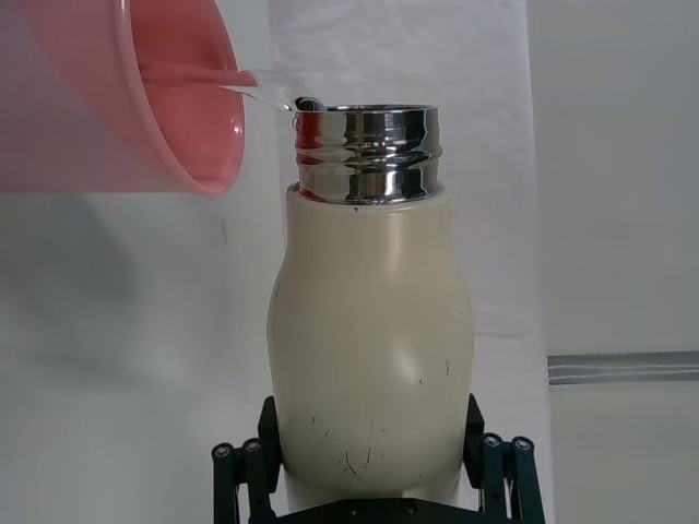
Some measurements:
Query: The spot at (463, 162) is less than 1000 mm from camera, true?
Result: yes
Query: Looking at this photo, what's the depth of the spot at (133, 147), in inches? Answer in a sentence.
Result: Seen from the camera, the spot at (133, 147) lies at a depth of 4.2 in.
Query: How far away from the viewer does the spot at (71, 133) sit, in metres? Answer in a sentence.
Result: The spot at (71, 133) lies at roughly 0.105 m from the camera.
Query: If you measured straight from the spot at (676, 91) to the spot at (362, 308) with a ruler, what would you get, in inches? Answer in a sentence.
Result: The distance from the spot at (676, 91) to the spot at (362, 308) is 33.4 in.
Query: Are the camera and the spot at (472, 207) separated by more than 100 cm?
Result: no
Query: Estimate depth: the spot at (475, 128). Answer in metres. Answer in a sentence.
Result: The spot at (475, 128) is at a depth of 0.527 m.
